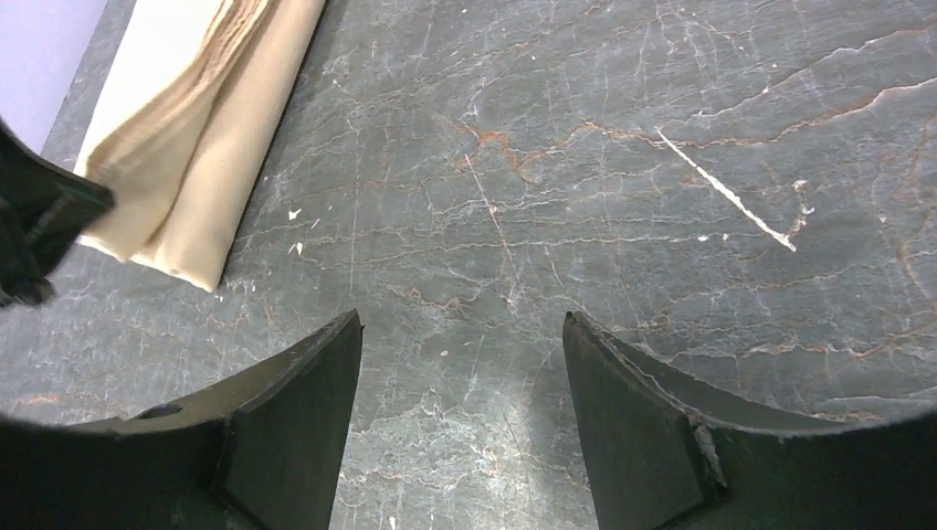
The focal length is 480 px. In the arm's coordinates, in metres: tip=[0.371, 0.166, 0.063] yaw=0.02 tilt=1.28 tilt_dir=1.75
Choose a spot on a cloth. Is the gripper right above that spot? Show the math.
Cloth: at (209, 54)
Spot straight below the gripper: (526, 347)
Gap right in the image ≈ -0.172 m
Gap up in the image ≈ 0.184 m
Image right, in the arm's axes = (cos(yaw), sin(yaw)) = (cos(0.02), sin(0.02)) = (1.000, 0.020)
Image up, in the arm's axes = (-sin(yaw), cos(yaw)) = (-0.020, 1.000)
Move = gap right × image right + gap up × image up = -0.172 × (1.000, 0.020) + 0.184 × (-0.020, 1.000) = (-0.176, 0.181) m
Goal = tip + move = (0.371, 0.166) + (-0.176, 0.181) = (0.195, 0.347) m
Distance to move = √((-0.176)² + 0.181²) = 0.252 m
Lined up (within 0.02 m)? 0.252 ≥ 0.02, so no
